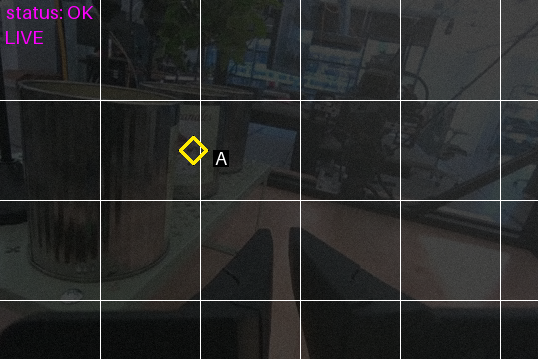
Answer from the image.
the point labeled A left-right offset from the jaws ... Left: 5.4 centimeters.
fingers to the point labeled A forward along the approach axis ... 15.4 centimeters.
